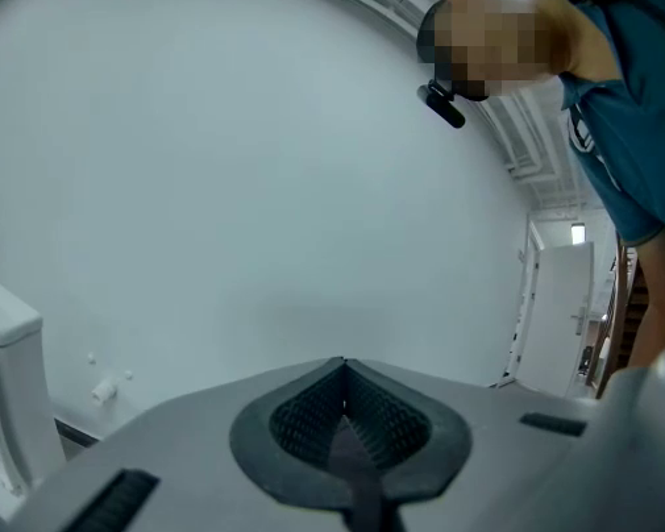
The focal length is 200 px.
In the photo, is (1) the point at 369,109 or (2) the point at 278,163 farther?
(1) the point at 369,109

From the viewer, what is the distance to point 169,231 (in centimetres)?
50.9

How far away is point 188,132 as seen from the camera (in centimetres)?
50.1

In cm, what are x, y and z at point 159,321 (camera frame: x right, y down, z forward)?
(-53.4, 17.4, 50.0)

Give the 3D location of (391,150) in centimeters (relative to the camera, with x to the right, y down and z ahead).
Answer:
(27.5, -54.4, 83.3)

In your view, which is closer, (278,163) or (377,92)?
(278,163)

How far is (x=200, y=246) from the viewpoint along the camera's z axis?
55.3 centimetres

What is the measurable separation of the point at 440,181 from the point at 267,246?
0.987 m

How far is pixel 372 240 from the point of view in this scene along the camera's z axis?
803mm

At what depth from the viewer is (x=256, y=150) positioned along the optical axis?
60.0cm

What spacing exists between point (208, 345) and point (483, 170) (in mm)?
1990

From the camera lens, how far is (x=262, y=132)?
23.75 inches

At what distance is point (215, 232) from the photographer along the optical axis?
56.9 cm

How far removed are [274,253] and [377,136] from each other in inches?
27.29

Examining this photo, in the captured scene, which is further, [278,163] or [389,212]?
[389,212]

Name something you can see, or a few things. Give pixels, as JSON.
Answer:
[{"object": "white door", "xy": [560, 319]}]

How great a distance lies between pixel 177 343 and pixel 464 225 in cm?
152.6

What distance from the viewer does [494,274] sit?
4.391 ft
